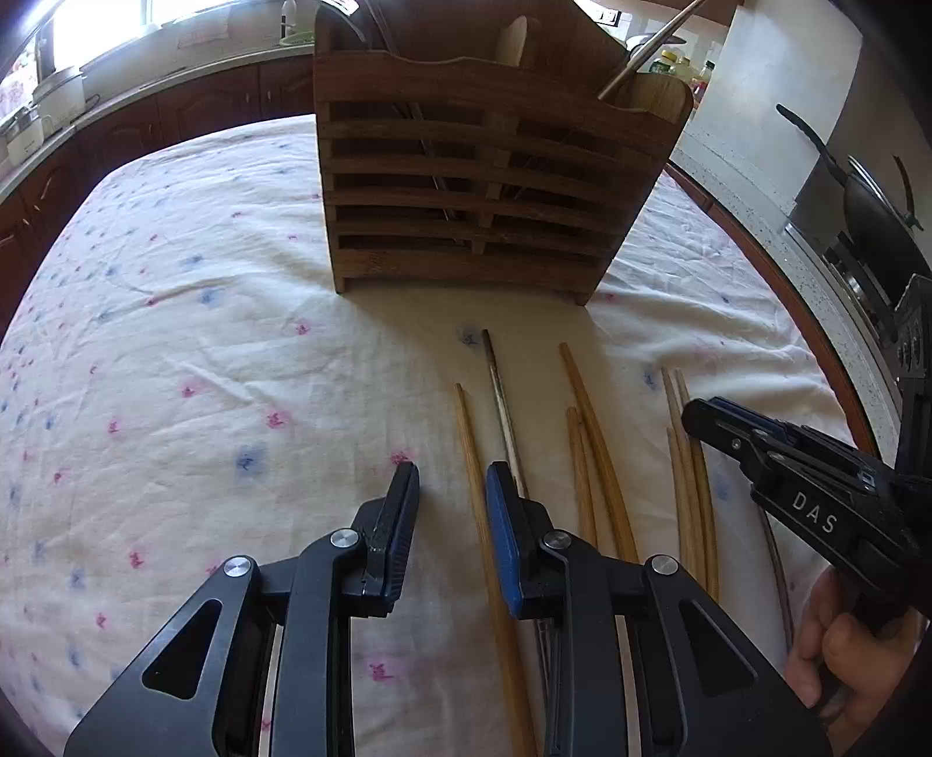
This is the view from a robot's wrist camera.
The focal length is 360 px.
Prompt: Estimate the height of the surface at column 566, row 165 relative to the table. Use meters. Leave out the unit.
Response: 0.079

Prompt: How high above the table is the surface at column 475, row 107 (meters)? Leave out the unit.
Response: 0.097

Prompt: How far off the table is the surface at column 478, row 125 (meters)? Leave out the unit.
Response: 0.089

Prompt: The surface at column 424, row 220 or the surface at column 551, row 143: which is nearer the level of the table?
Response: surface at column 424, row 220

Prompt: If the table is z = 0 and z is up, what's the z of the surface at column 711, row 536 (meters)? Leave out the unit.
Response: 0.000

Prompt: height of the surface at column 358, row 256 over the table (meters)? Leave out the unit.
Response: 0.020

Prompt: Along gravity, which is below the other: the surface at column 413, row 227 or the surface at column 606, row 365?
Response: surface at column 606, row 365

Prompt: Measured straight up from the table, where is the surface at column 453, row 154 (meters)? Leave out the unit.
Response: 0.075

